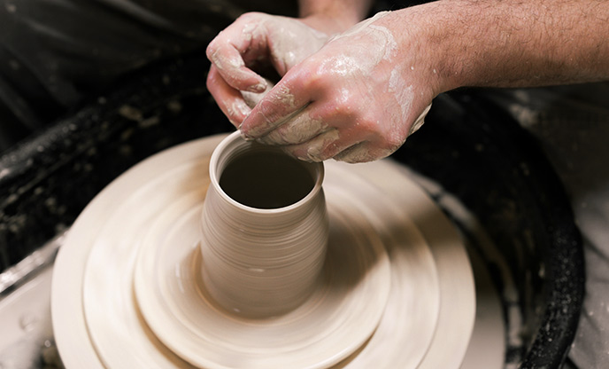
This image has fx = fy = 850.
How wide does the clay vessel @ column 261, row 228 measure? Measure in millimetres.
94 millimetres
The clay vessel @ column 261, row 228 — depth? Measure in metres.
0.601 metres
